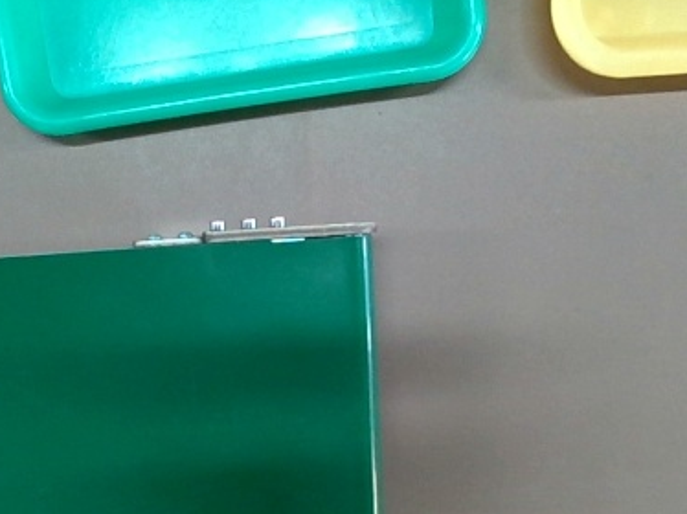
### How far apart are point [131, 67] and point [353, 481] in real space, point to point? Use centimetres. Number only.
25.2

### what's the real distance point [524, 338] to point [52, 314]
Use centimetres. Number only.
25.9

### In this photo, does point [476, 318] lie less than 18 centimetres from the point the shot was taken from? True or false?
false

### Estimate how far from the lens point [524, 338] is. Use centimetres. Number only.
41.7

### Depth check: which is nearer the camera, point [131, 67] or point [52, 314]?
point [52, 314]

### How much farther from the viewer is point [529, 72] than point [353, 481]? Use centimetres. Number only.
6.2

